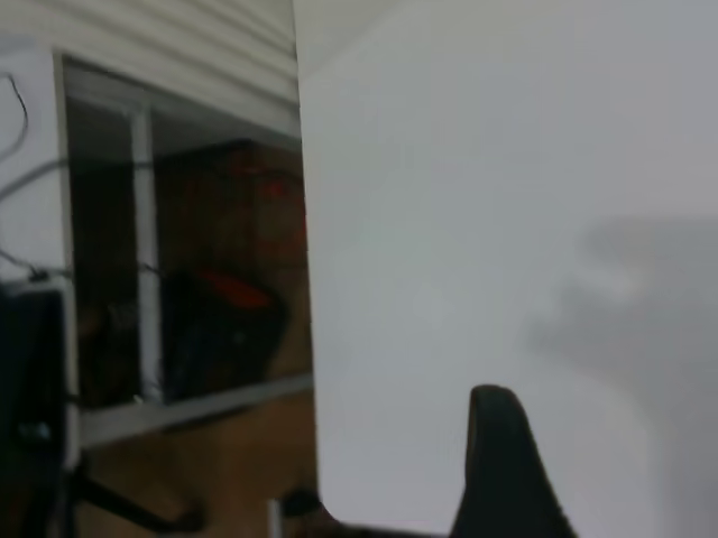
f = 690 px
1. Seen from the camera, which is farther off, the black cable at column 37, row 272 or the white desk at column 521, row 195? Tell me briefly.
The black cable is further away.
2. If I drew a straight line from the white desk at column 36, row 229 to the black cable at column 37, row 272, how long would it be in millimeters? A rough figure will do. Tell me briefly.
Around 53 millimetres, point to point.
